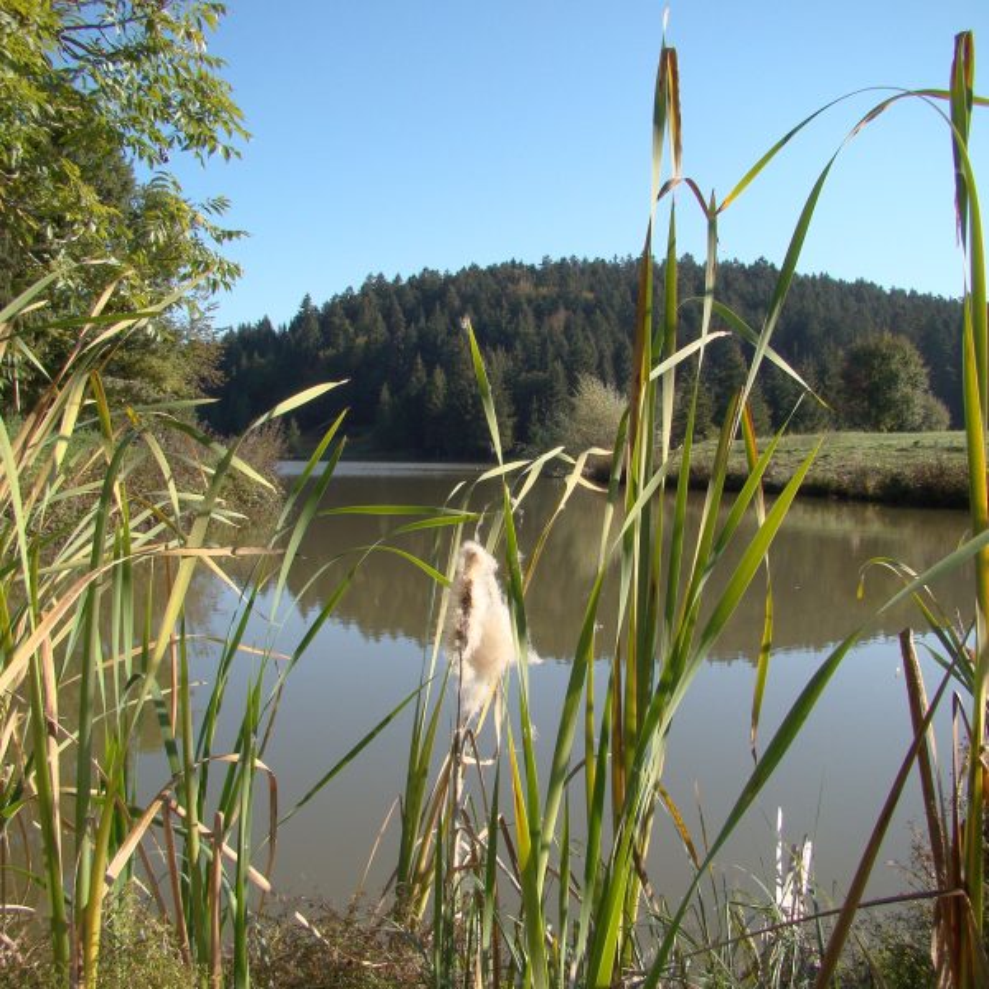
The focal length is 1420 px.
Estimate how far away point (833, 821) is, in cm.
193.7
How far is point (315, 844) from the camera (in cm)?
189.3
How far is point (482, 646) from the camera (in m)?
1.468
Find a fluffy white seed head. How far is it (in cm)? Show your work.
Pixel: (478, 627)
Opposite edges: (477, 543), (478, 707)
Apparent span = √((478 − 477)² + (707 − 543)²) = 164 px
Physical span ≈ 17.0 cm
Depth = focal length × physical span / apparent span = 1420 × 17.0 / 164 = 147.2 cm
